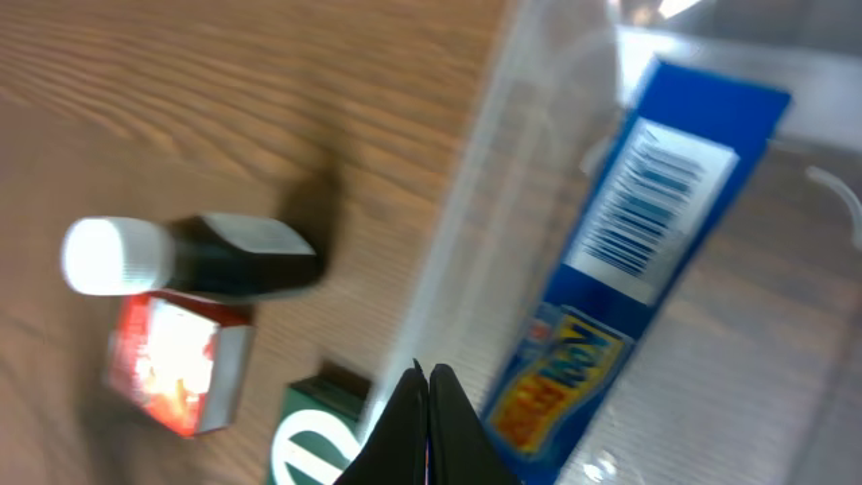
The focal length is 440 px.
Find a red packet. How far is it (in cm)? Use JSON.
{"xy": [181, 348], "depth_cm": 24.8}
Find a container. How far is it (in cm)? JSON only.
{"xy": [729, 411], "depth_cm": 16.6}
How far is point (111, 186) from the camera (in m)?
0.34
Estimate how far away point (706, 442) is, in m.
0.17
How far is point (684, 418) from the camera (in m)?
0.17
